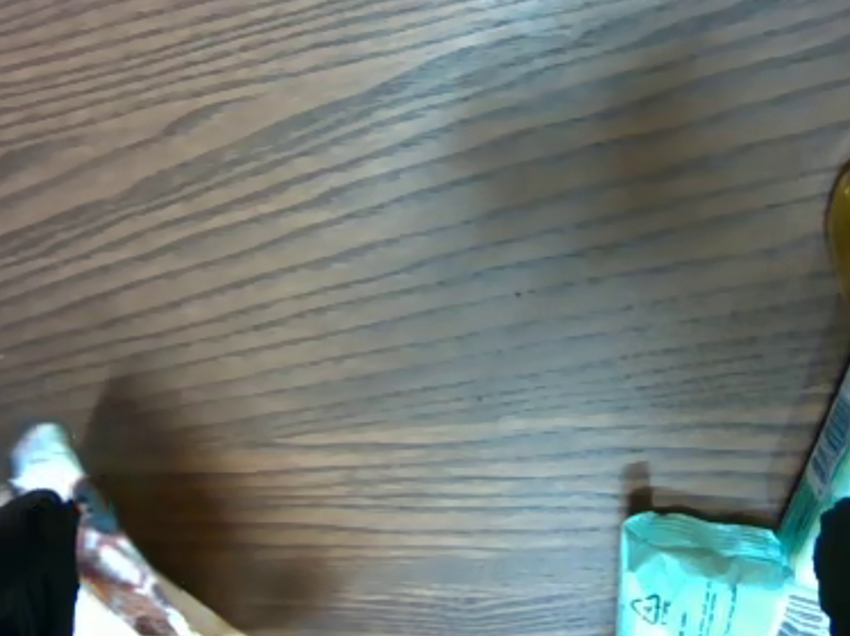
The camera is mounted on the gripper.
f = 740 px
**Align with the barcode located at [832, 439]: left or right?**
right

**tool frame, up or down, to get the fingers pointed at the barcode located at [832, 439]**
down

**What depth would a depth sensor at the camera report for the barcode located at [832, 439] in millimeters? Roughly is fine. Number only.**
217

